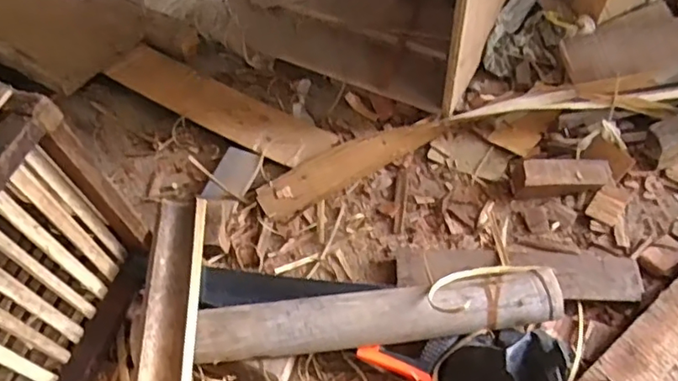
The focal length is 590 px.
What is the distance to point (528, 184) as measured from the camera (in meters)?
0.859

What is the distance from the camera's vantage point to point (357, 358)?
73.6cm

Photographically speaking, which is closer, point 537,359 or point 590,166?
point 537,359

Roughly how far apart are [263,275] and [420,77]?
41.6 cm

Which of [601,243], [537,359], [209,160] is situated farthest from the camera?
[209,160]

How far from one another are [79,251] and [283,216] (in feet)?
0.939

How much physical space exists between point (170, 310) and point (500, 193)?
496 millimetres

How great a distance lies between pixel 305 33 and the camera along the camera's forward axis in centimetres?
105.8

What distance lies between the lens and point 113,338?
28.75 inches

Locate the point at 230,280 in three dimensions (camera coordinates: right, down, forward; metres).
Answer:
(-0.144, 0.120, 0.793)

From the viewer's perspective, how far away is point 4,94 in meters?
0.560

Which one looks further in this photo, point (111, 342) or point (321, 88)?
point (321, 88)

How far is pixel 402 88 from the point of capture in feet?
3.144

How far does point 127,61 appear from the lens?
1022mm

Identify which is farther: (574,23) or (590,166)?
(574,23)

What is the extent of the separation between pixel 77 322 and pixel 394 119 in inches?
21.44

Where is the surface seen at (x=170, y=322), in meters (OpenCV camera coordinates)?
(-0.201, 0.157, 0.709)

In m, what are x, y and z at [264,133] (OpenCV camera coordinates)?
(-0.118, -0.091, 0.945)

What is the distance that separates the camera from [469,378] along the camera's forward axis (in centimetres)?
68.1

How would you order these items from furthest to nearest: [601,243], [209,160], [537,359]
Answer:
[209,160] → [601,243] → [537,359]

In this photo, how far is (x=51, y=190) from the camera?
62.2 cm

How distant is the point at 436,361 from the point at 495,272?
143 mm

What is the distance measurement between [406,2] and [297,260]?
51.2 centimetres
